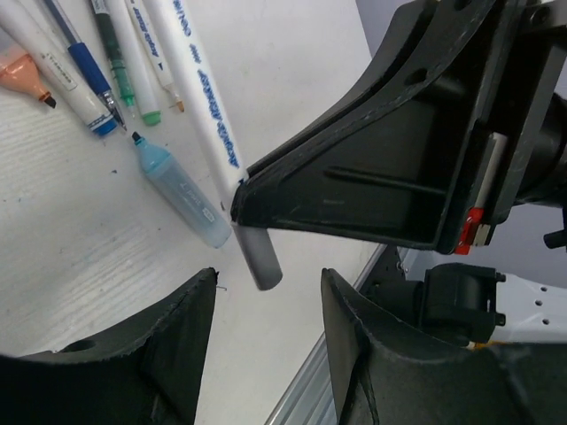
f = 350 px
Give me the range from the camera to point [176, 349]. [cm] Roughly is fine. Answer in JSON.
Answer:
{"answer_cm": 9}
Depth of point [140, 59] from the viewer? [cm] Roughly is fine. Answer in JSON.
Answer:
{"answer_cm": 23}
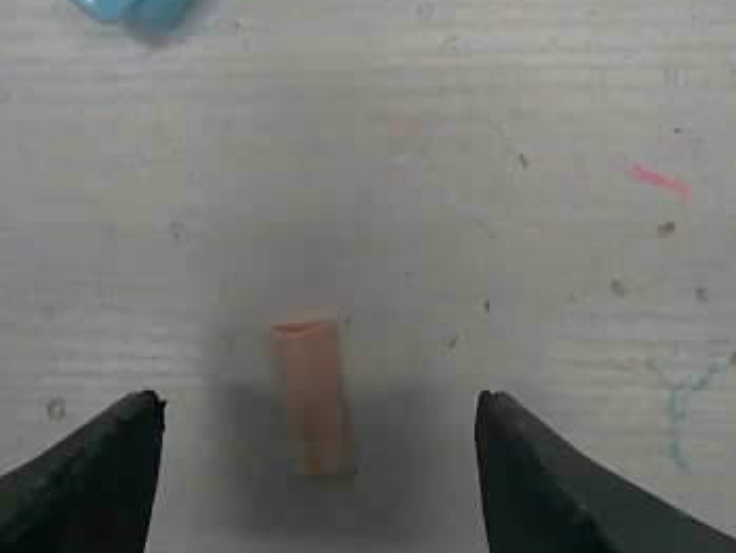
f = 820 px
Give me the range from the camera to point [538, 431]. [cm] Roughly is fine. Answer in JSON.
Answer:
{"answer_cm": 13}
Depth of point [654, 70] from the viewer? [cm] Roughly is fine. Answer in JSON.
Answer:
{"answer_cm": 17}
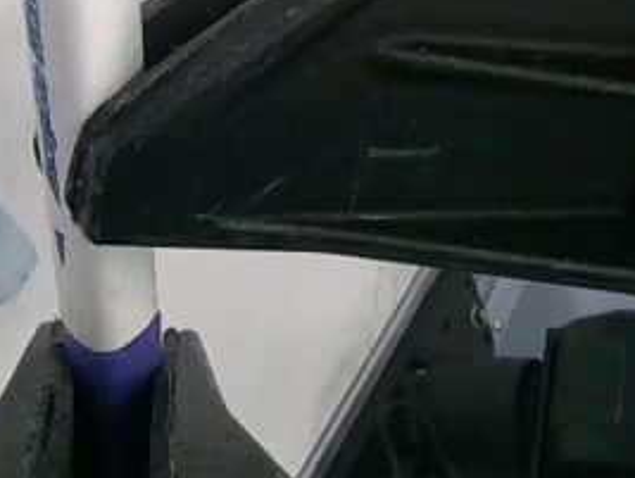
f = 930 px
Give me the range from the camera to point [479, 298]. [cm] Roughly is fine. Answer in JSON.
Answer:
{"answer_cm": 57}
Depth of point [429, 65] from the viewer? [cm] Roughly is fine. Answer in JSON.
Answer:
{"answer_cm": 10}
